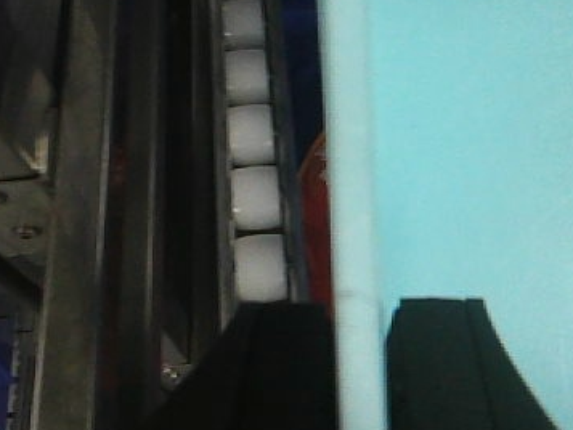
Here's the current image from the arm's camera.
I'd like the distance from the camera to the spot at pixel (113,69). 378 millimeters.
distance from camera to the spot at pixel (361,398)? 83 millimeters.
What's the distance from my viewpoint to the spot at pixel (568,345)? 203 millimeters.
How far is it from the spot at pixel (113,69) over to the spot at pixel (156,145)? 41 millimeters.
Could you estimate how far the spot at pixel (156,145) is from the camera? 392 millimeters.
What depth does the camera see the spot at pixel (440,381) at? 89 millimeters.
